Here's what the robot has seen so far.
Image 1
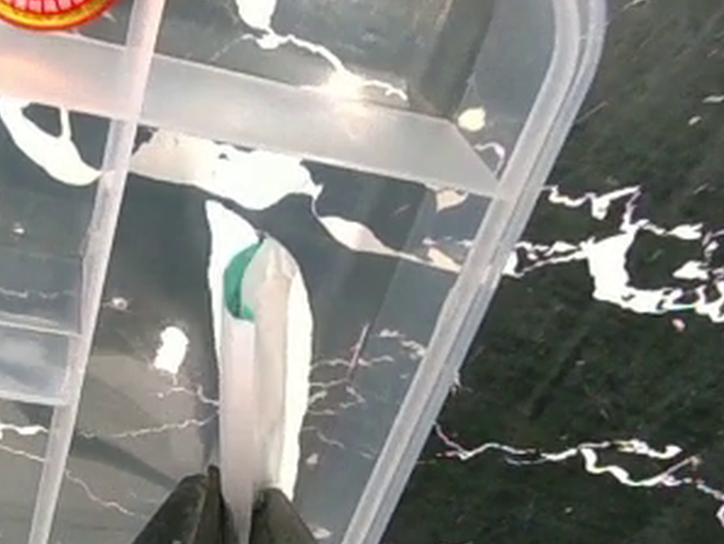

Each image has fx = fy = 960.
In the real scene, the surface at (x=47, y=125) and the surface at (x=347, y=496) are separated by 9.5cm, point to point.
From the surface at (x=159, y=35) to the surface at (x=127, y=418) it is 7.0cm.
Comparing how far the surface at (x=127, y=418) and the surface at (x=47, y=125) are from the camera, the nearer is the surface at (x=47, y=125).
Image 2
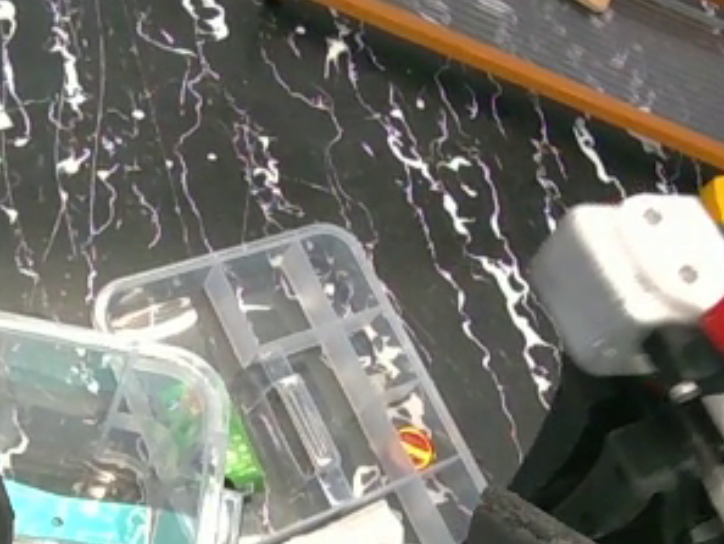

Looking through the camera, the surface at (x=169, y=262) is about 51.3cm away.
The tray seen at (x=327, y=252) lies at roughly 55.7cm from the camera.
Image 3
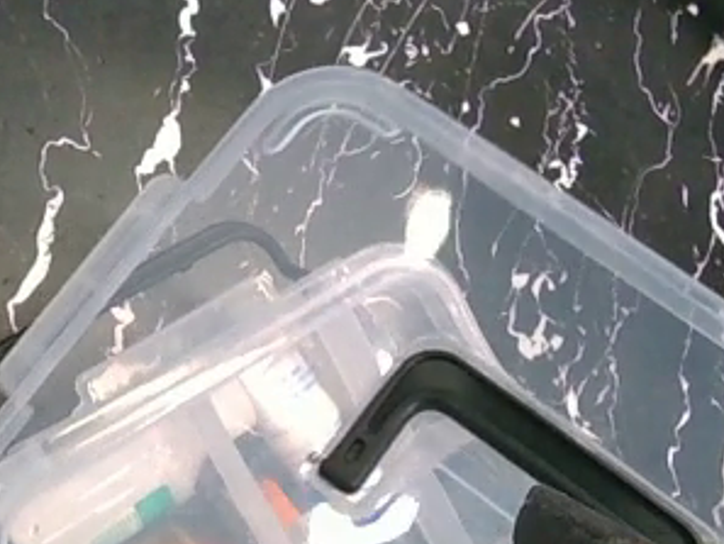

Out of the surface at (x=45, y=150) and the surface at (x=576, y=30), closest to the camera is the surface at (x=45, y=150).
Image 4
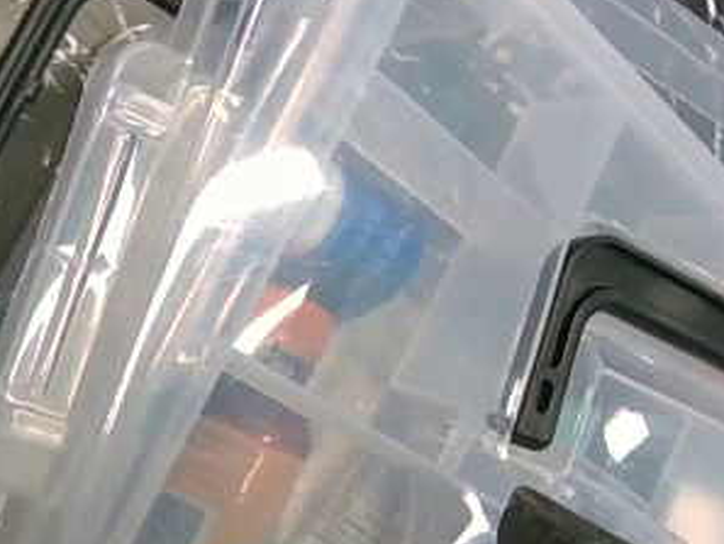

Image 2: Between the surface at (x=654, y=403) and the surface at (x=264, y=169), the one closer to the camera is the surface at (x=654, y=403).
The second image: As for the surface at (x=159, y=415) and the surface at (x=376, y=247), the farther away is the surface at (x=376, y=247).
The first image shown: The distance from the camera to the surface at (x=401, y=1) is 14.8cm.
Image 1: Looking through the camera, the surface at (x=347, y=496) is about 19.2cm away.
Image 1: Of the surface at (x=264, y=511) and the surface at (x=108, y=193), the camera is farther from the surface at (x=108, y=193).
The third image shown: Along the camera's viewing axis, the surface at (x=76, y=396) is 24.4cm out.
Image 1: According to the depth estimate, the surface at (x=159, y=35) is 14.2cm from the camera.
